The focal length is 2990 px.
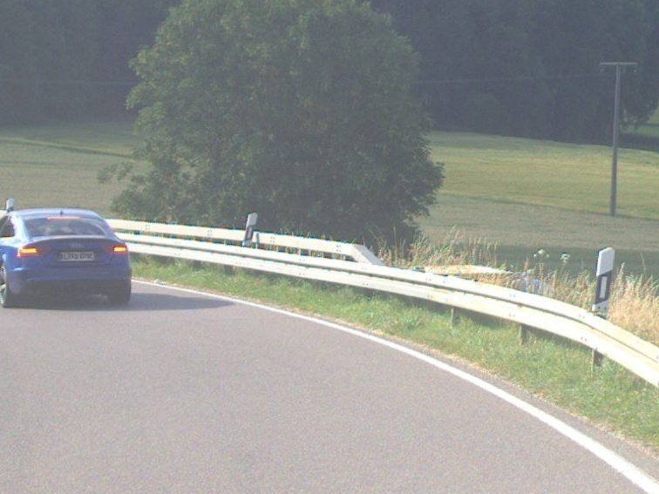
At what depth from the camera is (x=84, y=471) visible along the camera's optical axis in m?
18.4

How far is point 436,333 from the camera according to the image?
33289 mm

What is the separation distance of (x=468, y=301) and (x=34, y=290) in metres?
11.3

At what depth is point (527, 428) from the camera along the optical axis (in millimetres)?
21074

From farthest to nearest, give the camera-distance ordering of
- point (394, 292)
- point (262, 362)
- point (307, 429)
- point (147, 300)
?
1. point (147, 300)
2. point (394, 292)
3. point (262, 362)
4. point (307, 429)

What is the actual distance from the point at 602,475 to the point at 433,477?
3.30 ft

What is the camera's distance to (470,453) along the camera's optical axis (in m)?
19.2

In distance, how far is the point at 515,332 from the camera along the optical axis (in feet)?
99.7

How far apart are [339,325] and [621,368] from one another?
11005mm

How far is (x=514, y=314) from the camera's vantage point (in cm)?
3325

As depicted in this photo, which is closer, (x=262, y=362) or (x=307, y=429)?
(x=307, y=429)

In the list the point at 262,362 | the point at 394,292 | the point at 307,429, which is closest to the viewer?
the point at 307,429

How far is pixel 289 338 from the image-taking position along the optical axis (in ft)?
109

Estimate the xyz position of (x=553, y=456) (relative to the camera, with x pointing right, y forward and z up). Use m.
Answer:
(1.40, 18.66, -1.31)

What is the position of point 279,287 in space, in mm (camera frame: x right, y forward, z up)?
(-739, 43876, -601)

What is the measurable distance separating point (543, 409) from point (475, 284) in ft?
34.8

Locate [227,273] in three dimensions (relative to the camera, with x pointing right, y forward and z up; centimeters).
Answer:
(-163, 4796, -42)

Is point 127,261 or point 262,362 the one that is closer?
point 262,362

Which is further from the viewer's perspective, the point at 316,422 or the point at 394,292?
the point at 394,292

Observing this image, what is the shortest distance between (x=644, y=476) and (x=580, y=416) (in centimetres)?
465

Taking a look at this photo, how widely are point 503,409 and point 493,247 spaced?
1144 cm

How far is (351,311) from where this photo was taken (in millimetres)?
38685

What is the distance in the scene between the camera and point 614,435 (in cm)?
2043
